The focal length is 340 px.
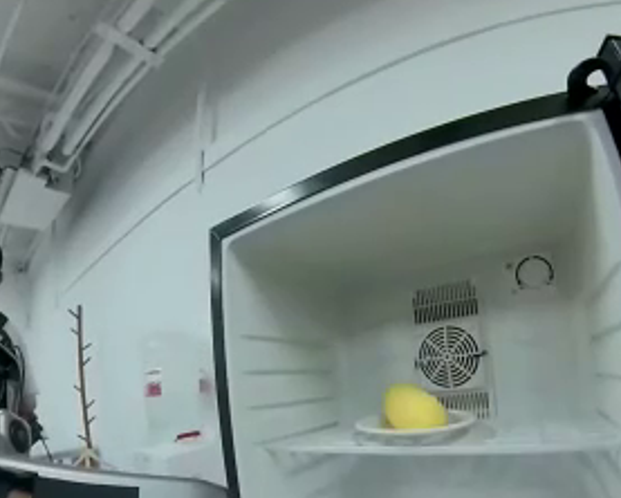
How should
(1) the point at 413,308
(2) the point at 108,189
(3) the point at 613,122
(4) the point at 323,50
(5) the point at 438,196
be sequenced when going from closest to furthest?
(3) the point at 613,122 → (5) the point at 438,196 → (1) the point at 413,308 → (4) the point at 323,50 → (2) the point at 108,189

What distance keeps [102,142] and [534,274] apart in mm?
3574

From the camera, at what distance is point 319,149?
51.68 inches

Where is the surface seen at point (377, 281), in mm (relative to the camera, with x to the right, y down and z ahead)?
(97, 45, 490)

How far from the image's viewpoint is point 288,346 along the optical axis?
0.42 m

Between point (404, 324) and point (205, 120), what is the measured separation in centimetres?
180.6

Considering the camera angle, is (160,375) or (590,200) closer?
(590,200)

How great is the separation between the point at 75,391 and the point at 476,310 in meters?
2.78

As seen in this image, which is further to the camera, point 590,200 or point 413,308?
point 413,308

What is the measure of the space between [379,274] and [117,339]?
2017 mm

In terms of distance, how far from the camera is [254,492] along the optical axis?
0.30m

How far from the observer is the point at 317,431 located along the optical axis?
0.40 m

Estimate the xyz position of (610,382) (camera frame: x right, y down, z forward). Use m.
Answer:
(0.257, 0.097, 0.206)

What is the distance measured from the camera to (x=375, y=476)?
39.9 cm

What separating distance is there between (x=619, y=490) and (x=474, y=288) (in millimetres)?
286

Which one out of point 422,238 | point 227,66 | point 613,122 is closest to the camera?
point 613,122

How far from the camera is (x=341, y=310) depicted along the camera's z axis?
513 mm

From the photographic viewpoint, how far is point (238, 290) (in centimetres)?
38.5

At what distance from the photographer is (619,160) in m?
0.18

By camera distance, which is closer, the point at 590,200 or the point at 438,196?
the point at 590,200

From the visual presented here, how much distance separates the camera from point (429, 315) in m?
0.43

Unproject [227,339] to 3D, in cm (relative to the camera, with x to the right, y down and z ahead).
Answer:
(-9.0, 9.2, 35.2)

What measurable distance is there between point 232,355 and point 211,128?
5.633 ft
